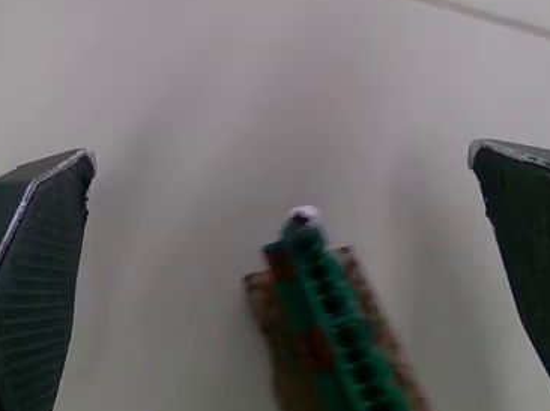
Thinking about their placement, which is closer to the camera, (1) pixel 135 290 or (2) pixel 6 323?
(2) pixel 6 323

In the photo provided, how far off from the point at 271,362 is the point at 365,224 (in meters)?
0.035

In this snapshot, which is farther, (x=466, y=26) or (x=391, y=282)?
(x=466, y=26)

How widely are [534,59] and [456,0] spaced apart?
0.096ft

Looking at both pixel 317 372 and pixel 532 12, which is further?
pixel 532 12

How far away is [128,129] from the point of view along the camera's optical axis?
0.142 metres

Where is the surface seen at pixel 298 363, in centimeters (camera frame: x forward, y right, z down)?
(11.4, 0.4, 2.9)

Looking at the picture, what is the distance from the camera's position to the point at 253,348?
11.6 centimetres

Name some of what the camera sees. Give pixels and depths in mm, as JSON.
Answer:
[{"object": "green connector block", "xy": [343, 342], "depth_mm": 103}]

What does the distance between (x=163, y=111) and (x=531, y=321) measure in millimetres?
95

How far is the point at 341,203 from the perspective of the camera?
0.433ft

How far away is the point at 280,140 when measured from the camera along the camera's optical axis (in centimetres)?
14.3

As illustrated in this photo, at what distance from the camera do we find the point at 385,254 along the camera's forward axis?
0.404 feet

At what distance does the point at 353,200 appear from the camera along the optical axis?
13.2 cm

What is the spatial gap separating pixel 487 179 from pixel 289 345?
4.7 centimetres

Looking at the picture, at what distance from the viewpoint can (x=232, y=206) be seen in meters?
0.131

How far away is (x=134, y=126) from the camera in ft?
0.468

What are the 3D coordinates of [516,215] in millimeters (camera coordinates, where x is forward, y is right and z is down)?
(92, 36, 1)
